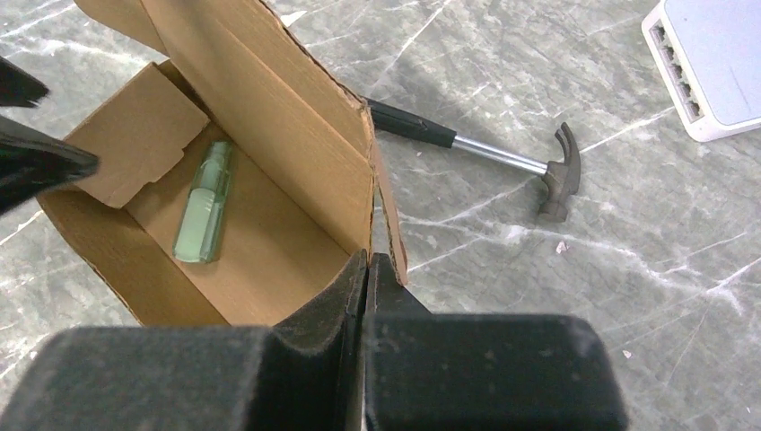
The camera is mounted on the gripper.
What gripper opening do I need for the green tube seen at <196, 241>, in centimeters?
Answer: Looks like 2.4 cm.
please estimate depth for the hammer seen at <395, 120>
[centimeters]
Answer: The depth is 26.9 cm.
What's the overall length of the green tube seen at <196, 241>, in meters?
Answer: It measures roughly 0.084 m.
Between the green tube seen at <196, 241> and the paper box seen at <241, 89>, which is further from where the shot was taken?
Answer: The green tube is the farther one.
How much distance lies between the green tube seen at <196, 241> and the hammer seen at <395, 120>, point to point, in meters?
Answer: They're about 0.154 m apart.
